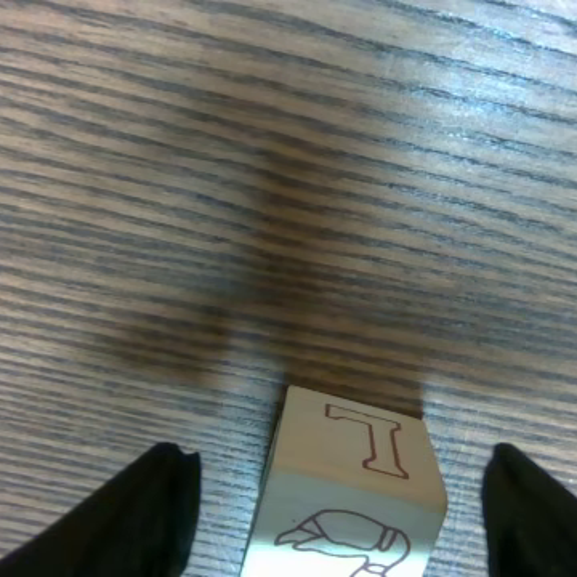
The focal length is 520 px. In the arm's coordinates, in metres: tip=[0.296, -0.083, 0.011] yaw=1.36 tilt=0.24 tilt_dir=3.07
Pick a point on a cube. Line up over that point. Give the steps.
Cube: pixel (350, 507)
Going straight down, the gripper lands at: (317, 474)
Gap right in the image ≈ 0.006 m
Gap up in the image ≈ 0.001 m
Image right, in the arm's axes = (cos(yaw), sin(yaw)) = (cos(1.36), sin(1.36)) = (0.209, 0.978)
Image up, in the arm's axes = (-sin(yaw), cos(yaw)) = (-0.978, 0.209)
Move = gap right · image right + gap up · image up = 0.006 · (0.209, 0.978) + 0.001 · (-0.978, 0.209) = (0.000, 0.006) m
New position = tip + move = (0.296, -0.083) + (0.000, 0.006) = (0.296, -0.077) m
Distance to move = √(0.000² + 0.006²) = 0.006 m
Lined up to begin with (within 0.02 m)? 0.006 < 0.02, so yes
